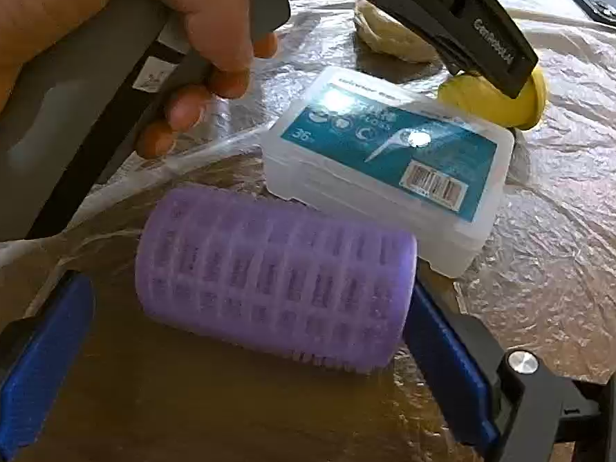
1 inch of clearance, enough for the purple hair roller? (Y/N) N
